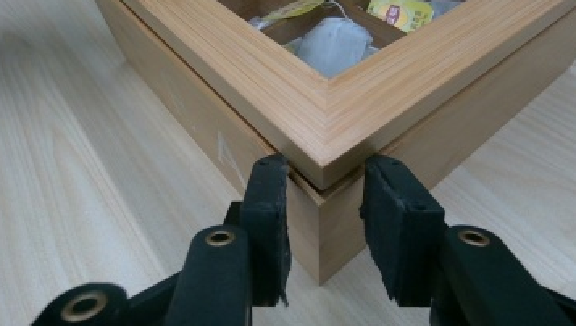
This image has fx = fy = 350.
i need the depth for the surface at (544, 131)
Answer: About 20 cm
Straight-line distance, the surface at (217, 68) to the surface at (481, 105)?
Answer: About 11 cm
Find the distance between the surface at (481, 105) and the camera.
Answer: About 14 cm
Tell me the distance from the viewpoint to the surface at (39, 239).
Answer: About 19 cm
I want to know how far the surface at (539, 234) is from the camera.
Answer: About 17 cm
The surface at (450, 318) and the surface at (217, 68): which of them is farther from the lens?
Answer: The surface at (217, 68)
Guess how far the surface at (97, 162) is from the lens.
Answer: About 21 cm
